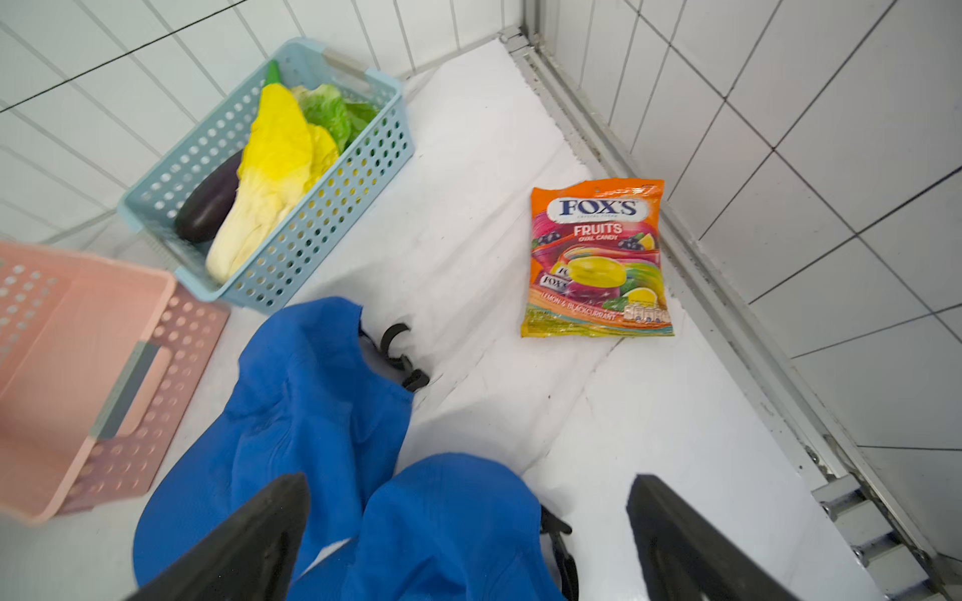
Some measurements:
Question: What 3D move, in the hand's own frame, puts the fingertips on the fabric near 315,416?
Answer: 0.108 metres left, 0.085 metres down and 0.114 metres forward

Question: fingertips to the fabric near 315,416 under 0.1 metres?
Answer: nope

